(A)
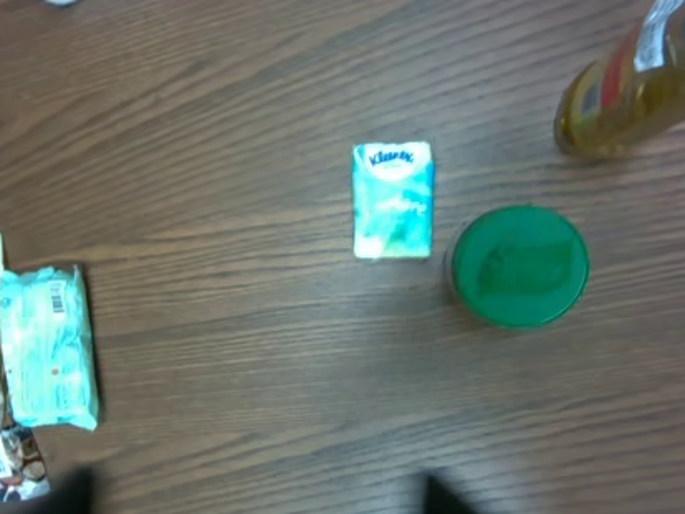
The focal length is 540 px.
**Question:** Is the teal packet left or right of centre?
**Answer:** left

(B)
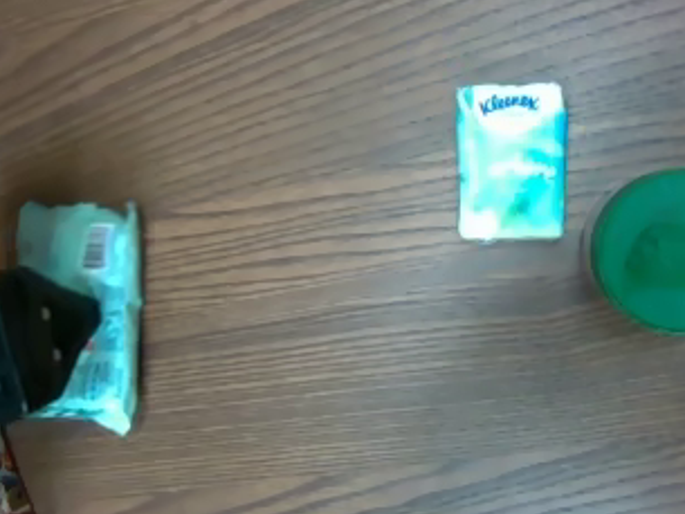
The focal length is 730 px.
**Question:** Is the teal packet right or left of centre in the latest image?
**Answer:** right

